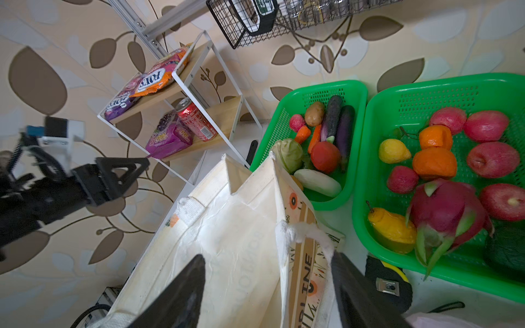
Q1. What forward distance along the gripper's pointing direction separates the fingertips from the cabbage? Use inches. Number only.
A1. 14.9

Q2. Need the left-right offset of the cabbage wrt the fingertips. Use inches.
A2. 2.1 right

